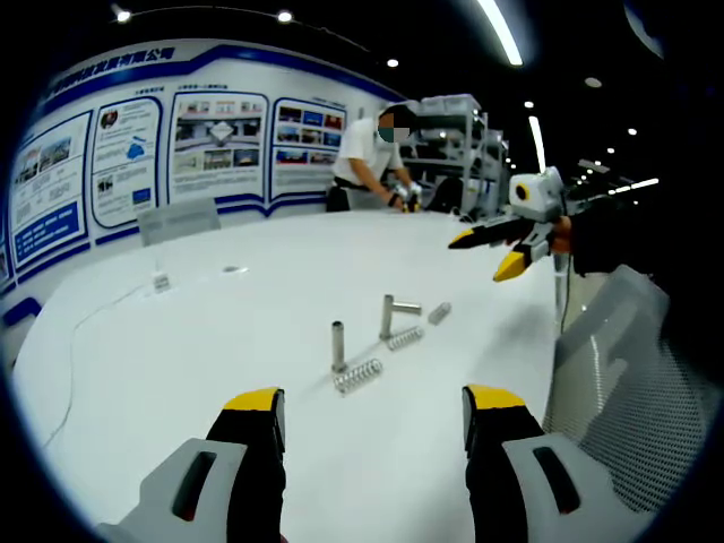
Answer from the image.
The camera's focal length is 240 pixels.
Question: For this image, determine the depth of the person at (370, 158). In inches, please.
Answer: I'd say 53.8 inches.

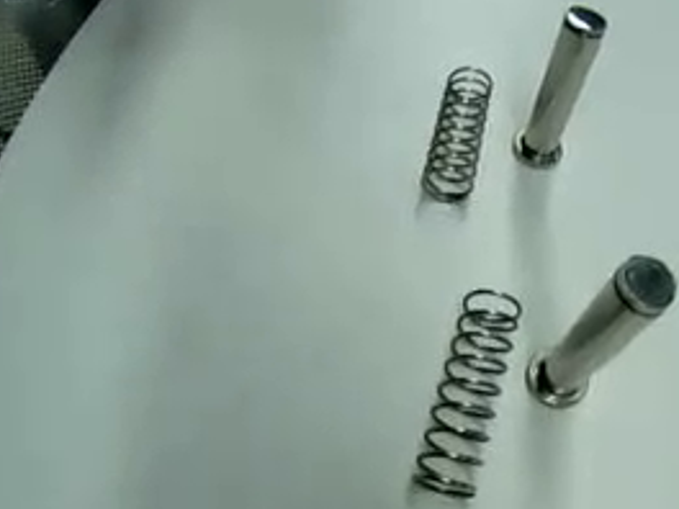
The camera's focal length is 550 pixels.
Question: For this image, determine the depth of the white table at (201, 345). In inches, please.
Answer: I'd say 5.8 inches.

